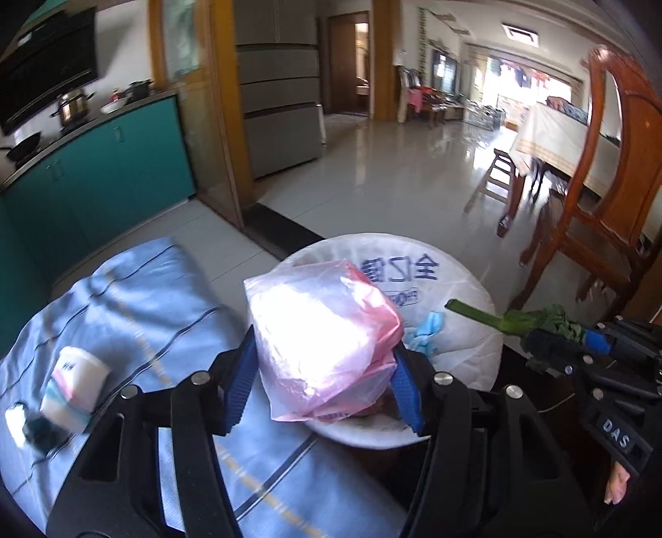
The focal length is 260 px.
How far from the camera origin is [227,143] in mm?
975

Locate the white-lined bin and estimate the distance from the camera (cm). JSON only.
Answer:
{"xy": [468, 331], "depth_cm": 28.0}

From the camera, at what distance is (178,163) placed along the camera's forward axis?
1369 mm

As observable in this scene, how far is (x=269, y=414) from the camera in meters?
0.172

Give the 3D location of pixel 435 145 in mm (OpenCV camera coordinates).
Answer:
(1377, -1449, 2572)

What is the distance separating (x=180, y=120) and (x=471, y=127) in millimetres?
5226

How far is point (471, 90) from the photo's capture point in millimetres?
3971

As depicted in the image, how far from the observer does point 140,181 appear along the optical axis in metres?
1.222

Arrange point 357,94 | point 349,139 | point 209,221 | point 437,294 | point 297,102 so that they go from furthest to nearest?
point 357,94 > point 349,139 > point 297,102 > point 209,221 > point 437,294

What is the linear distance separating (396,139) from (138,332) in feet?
10.091

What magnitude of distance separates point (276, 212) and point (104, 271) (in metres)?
1.157

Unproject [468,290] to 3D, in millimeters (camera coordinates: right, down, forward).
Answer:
(191, 31, 287)

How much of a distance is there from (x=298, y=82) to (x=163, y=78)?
1.006 meters

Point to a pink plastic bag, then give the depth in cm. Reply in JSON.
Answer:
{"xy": [323, 331], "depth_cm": 8.5}

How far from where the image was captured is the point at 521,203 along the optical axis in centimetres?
151.6

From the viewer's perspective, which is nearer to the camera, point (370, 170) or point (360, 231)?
point (360, 231)

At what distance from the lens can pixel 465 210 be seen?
1.382 m

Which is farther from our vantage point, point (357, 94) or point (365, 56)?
point (357, 94)

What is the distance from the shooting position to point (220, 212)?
138.2 centimetres
